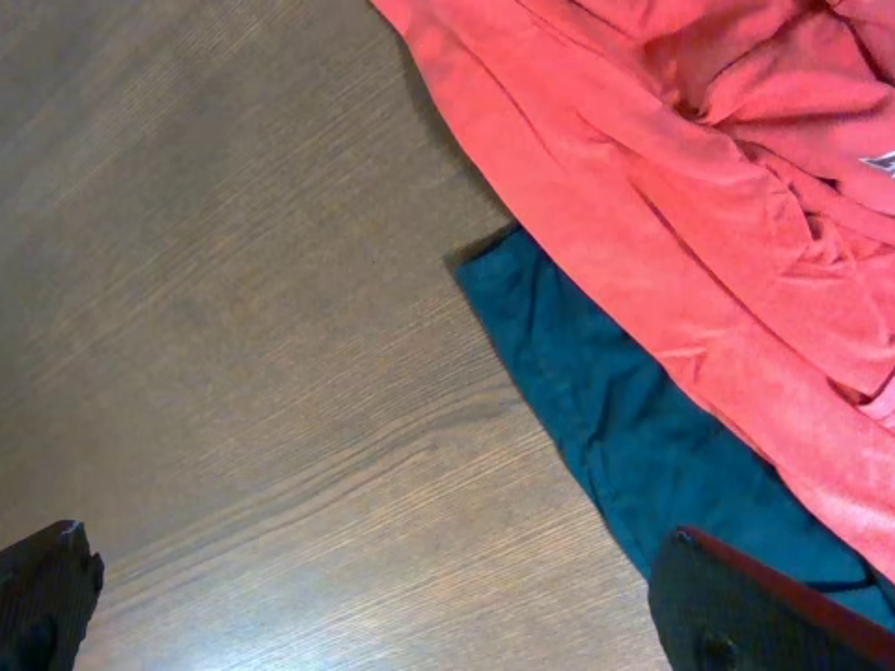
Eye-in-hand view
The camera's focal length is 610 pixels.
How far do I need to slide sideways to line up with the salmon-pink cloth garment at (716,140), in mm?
Right: 156 millimeters
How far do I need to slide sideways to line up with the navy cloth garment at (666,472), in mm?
Right: 154 millimeters
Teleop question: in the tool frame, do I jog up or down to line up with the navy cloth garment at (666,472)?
Down
